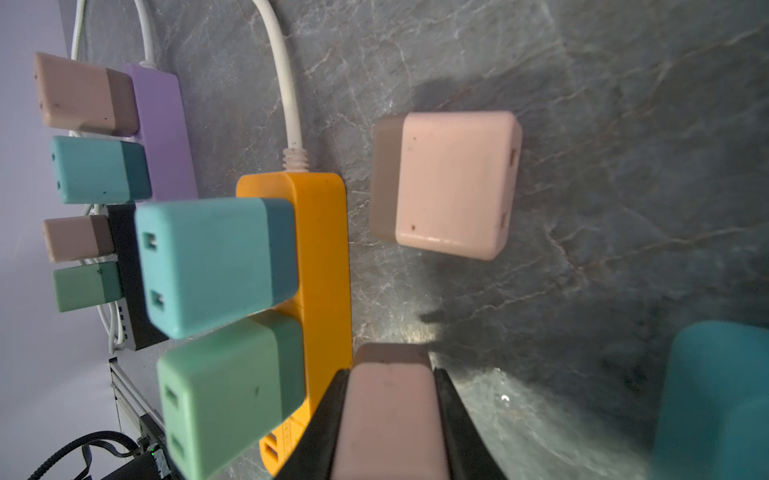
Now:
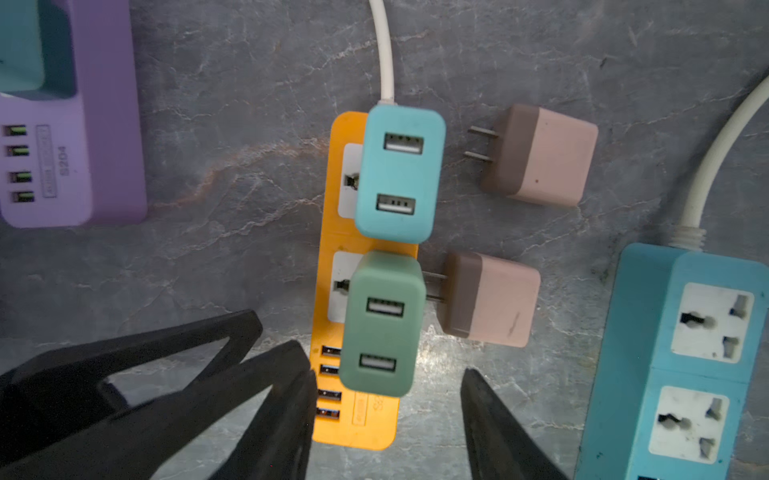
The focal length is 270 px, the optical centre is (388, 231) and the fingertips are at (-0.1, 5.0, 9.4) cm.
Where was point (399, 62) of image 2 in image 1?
[312, 97]
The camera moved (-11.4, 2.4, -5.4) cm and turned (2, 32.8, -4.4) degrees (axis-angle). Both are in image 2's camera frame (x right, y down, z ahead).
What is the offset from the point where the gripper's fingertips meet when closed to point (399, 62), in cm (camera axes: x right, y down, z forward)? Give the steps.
In image 1: (312, 97)
Lens distortion: small
With the camera's turn undone = (312, 97) rotated by (-2, -32.8, 4.4) degrees = (106, 40)
Parallax in x = 106 - 399 = -293 px
Pixels from centre = 106 - 388 = -282 px
Depth = (focal length * move right - pixels from centre * move ahead) / parallax = (270 * (-11.4) - (-282) * (-5.4)) / (-293) = (-3078 - 1522.8) / (-293) = -4600.8 / (-293) = 15.7 cm
Right of the camera ~ 0.6 cm
Down from the camera ~ -9.2 cm
Offset = (right, down, depth) - fingertips = (0.6, -9.2, 15.7) - (-0.1, 5.0, 9.4) = (0.7, -14.2, 6.3) cm
Between the fingers? no
